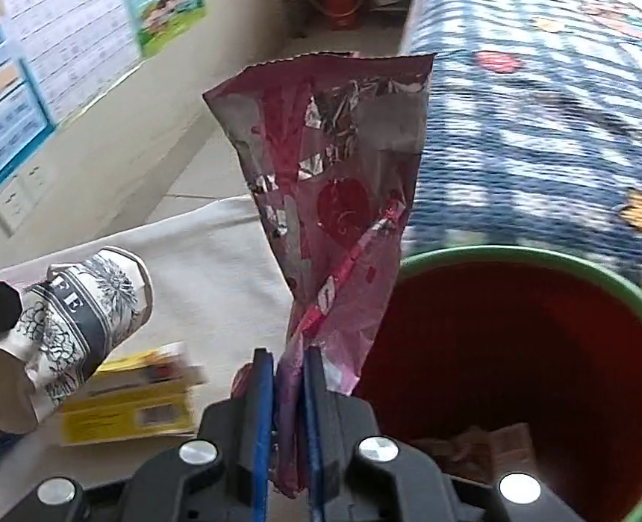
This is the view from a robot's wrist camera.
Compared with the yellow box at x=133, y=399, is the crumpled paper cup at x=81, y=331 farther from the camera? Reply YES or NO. NO
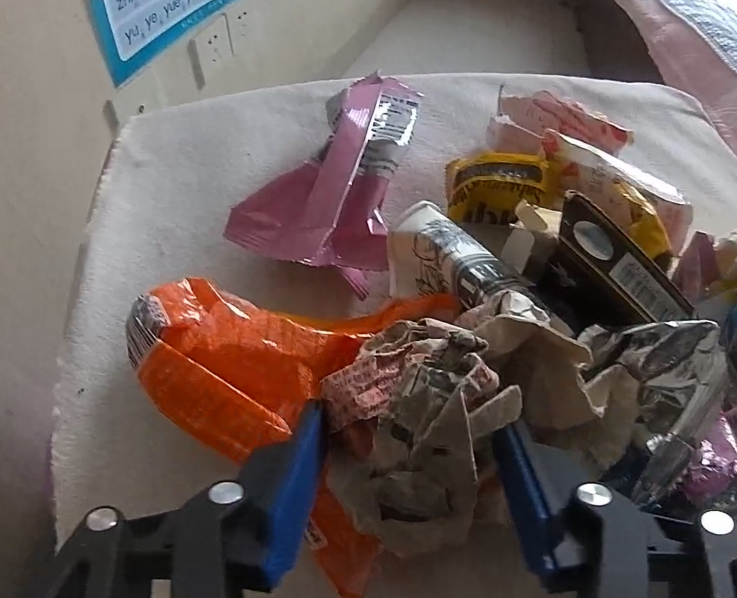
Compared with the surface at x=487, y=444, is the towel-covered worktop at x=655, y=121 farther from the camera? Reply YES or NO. YES
